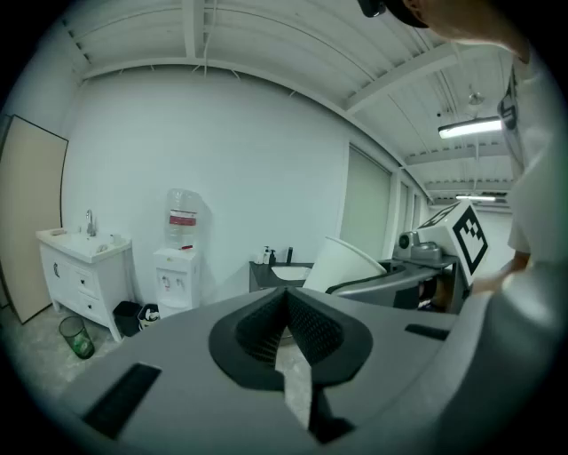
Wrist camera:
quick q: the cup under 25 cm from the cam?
yes
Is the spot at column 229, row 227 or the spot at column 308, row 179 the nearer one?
the spot at column 229, row 227
